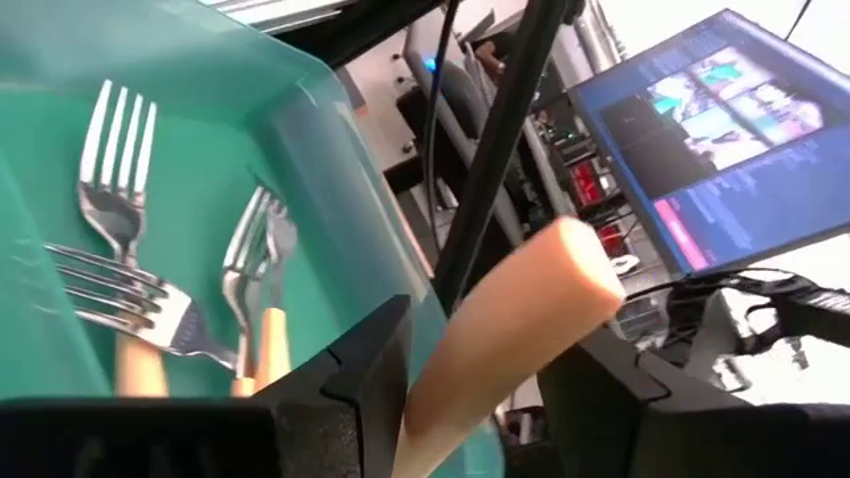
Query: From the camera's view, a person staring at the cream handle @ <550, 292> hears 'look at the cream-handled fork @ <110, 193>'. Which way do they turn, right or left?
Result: left
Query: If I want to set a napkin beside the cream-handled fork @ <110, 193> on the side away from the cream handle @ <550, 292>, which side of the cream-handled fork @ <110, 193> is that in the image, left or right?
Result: left
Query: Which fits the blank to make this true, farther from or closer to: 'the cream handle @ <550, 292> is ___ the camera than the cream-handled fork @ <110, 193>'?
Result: closer to
